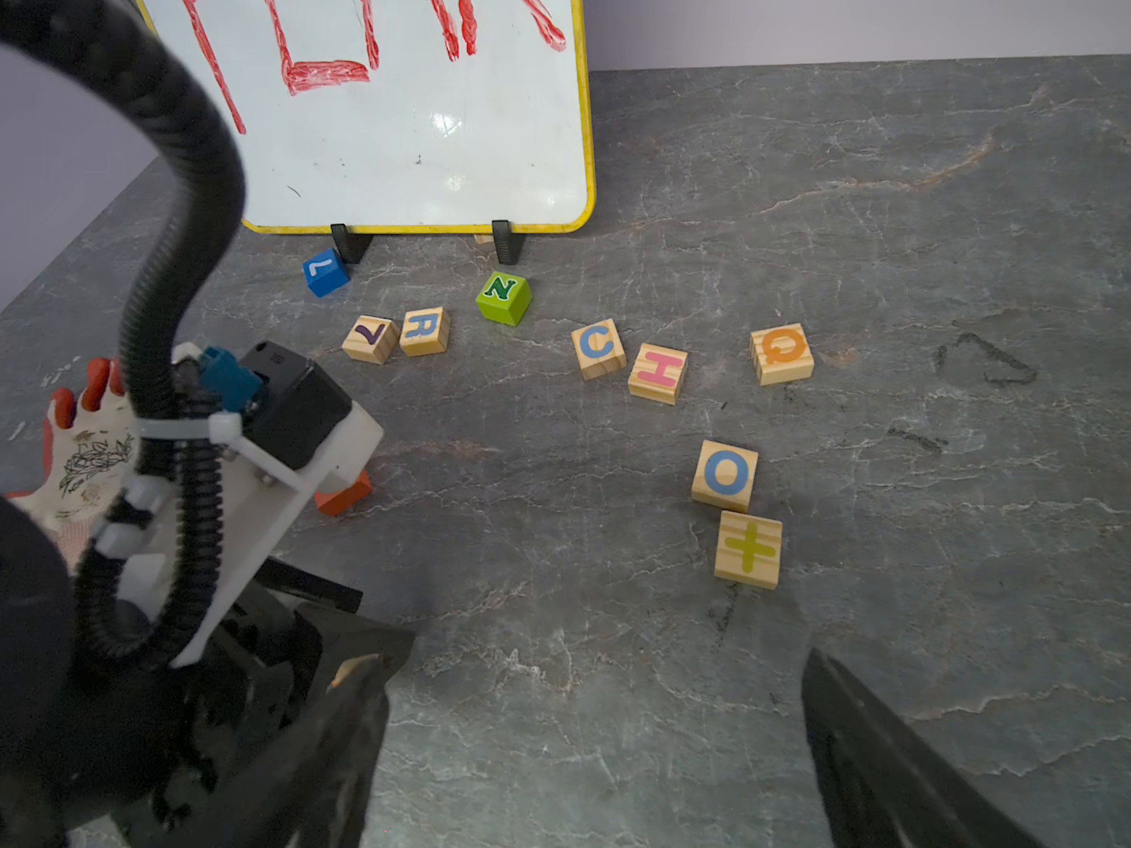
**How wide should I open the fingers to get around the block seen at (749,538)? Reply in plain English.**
Something like 1.2 in.

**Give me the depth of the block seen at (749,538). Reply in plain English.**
Around 9.5 in.

